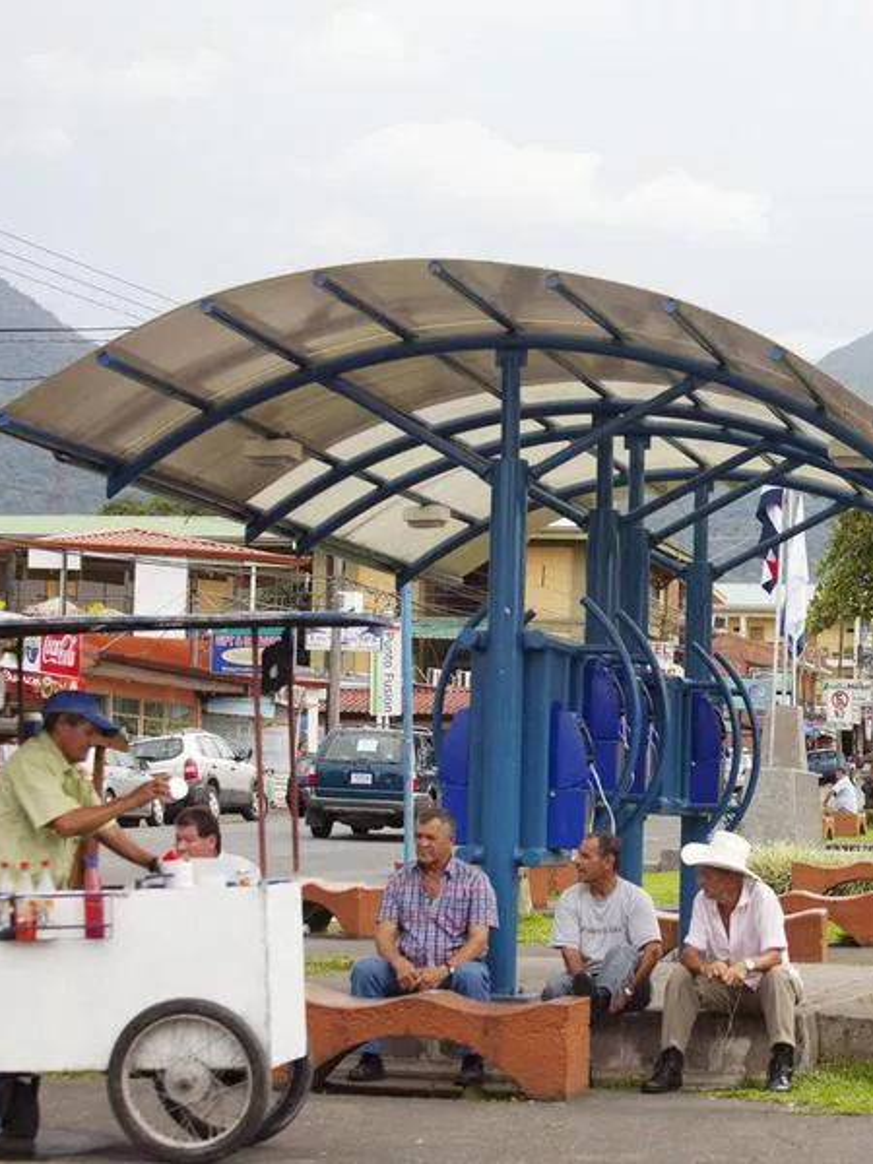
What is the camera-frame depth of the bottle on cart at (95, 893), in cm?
832.8
